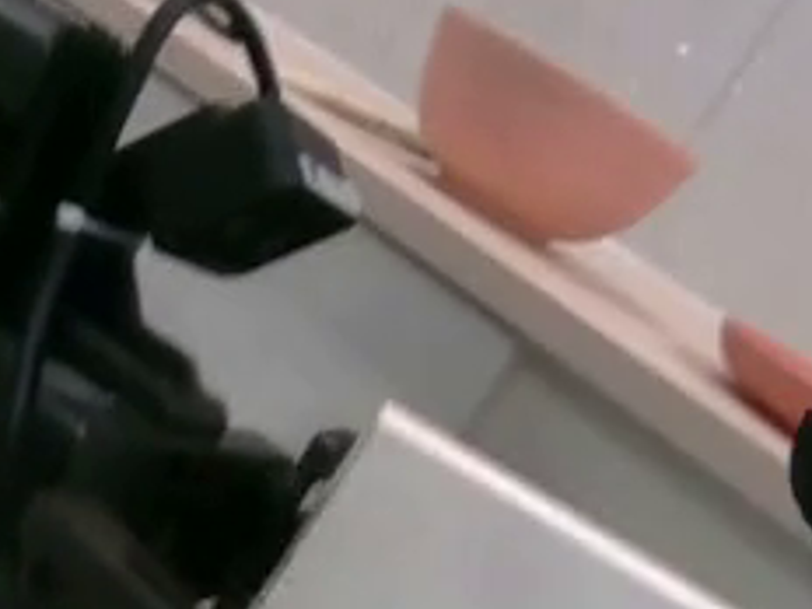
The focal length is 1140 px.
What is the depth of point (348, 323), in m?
0.495
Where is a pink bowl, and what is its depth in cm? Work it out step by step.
Pixel: (554, 159)
Endpoints: (425, 82), (643, 215)
Size in pixels = sqrt((643 - 425)^2 + (215 - 82)^2) = 255 px
Physical size ≈ 12.3 cm
Distance = focal length * physical size / size in pixels = 1140 * 12.3 / 255 = 55.0 cm
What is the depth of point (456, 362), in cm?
46.9
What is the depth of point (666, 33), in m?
0.968
